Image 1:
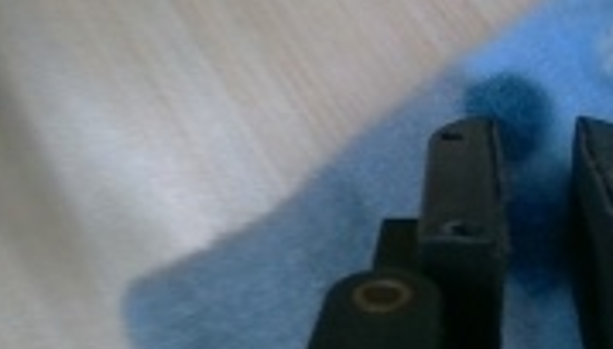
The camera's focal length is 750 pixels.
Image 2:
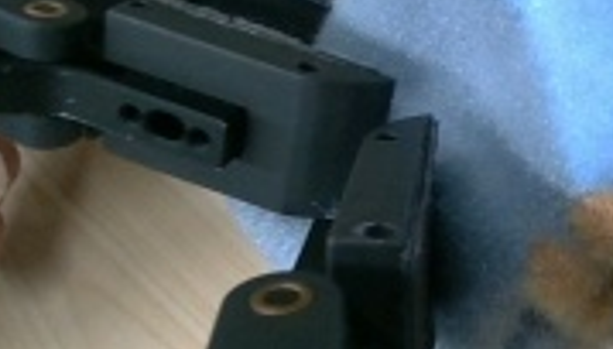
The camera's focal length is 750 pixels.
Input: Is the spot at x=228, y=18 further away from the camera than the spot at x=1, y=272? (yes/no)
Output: no
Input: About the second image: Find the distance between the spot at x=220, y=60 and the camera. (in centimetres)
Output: 9.8cm from the camera.
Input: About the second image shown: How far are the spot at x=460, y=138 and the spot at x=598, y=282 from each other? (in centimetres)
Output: Around 3.0cm.
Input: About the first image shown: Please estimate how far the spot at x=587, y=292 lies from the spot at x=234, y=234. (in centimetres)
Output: approx 7.7cm
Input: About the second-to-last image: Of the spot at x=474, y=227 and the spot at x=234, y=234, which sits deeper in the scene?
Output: The spot at x=234, y=234 is further.
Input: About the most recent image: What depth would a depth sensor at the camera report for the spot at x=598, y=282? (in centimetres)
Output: About 9.3cm from the camera.
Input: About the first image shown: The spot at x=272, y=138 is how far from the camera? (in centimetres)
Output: Close to 14.4cm.
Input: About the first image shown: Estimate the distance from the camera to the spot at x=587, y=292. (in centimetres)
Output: I'd estimate 8.0cm.
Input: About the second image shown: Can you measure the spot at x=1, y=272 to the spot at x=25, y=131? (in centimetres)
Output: It comes to 11.5cm.
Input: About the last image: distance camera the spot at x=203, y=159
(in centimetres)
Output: Looks like 11.0cm.
